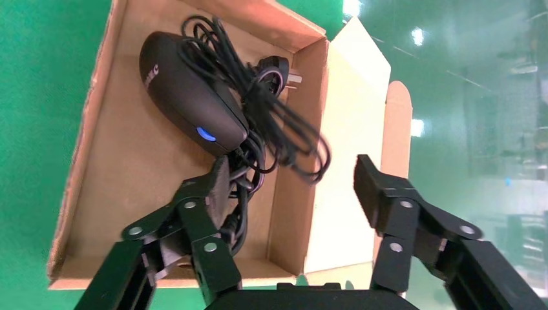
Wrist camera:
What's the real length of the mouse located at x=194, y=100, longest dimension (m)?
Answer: 0.098 m
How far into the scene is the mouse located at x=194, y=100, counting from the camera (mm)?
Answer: 195 mm
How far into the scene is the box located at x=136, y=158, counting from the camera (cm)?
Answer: 22.1 cm
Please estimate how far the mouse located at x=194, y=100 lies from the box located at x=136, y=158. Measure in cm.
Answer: 7.2 cm
